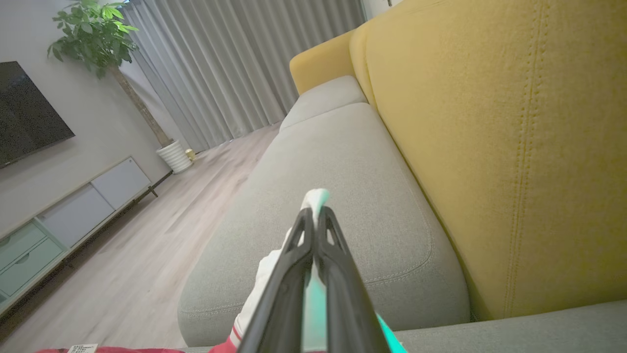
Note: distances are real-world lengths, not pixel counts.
Operator: what is distance between pixel (x=52, y=296) and pixel (x=253, y=115)
Robot: 290 centimetres
Operator: Could you check which is nearer to the camera, pixel (x=52, y=296) or pixel (x=362, y=68)?
Robot: Pixel (x=362, y=68)
Operator: Let me know the depth of pixel (x=475, y=330).
Robot: 25 centimetres
